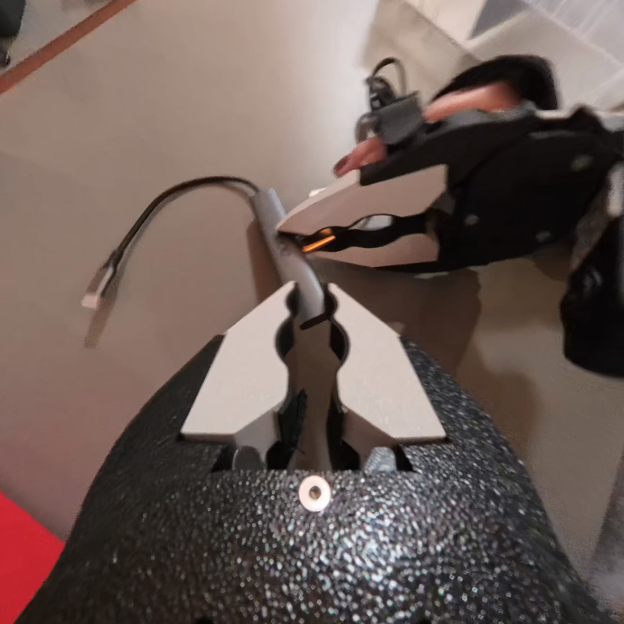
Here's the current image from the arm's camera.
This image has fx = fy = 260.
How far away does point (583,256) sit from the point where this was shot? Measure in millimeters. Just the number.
107
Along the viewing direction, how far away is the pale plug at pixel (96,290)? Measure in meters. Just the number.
0.186
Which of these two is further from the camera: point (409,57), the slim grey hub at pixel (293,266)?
point (409,57)
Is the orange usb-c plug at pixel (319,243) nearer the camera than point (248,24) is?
Yes
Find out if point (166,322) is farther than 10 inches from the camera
No
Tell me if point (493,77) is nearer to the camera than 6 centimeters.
No
